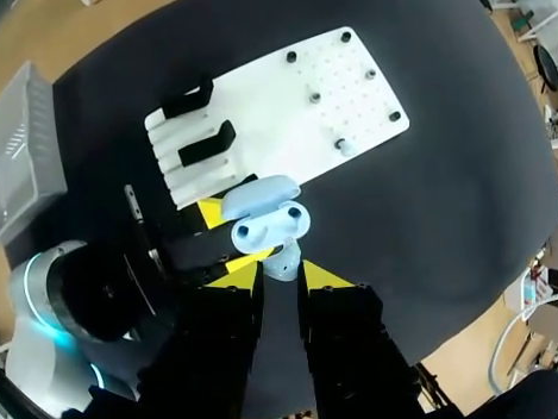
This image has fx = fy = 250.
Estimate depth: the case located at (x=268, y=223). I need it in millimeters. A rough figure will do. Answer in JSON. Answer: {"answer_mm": 154}
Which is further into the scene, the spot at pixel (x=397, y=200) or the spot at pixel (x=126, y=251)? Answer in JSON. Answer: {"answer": "spot at pixel (x=397, y=200)"}
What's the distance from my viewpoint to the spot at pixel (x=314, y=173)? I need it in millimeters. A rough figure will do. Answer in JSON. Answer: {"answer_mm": 274}
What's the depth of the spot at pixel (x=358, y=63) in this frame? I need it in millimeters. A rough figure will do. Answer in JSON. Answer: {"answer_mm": 264}
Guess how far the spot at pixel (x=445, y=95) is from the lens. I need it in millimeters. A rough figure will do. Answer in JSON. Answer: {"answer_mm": 269}
